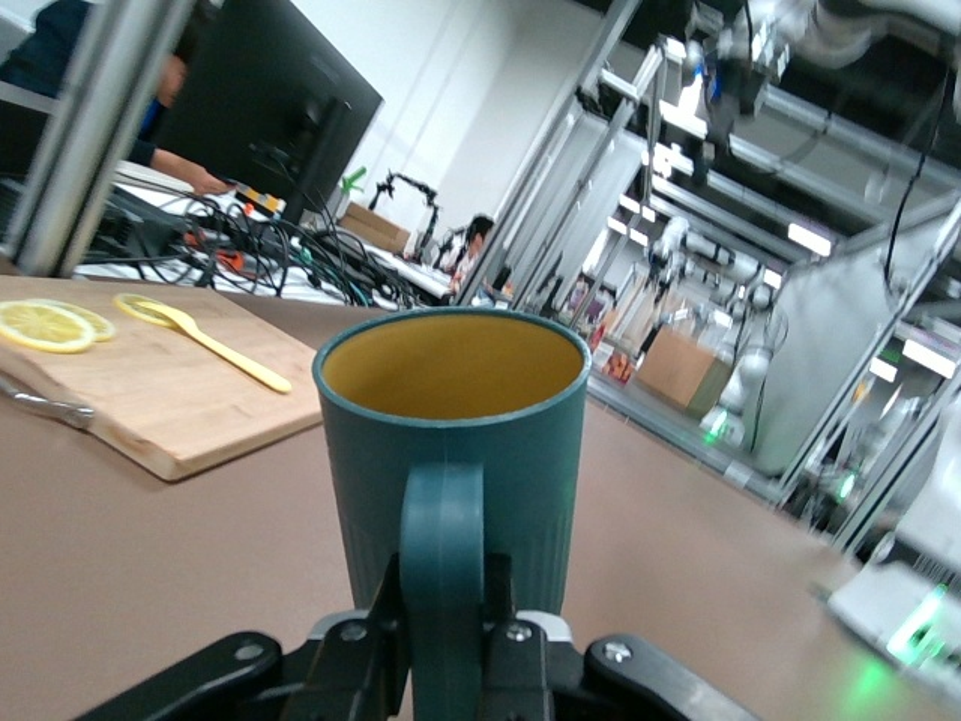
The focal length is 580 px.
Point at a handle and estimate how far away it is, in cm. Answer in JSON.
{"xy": [442, 517], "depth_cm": 11.9}
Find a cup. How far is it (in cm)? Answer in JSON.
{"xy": [452, 406], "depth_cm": 20.1}
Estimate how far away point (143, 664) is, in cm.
23.0
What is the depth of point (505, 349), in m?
0.191
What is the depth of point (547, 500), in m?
0.143
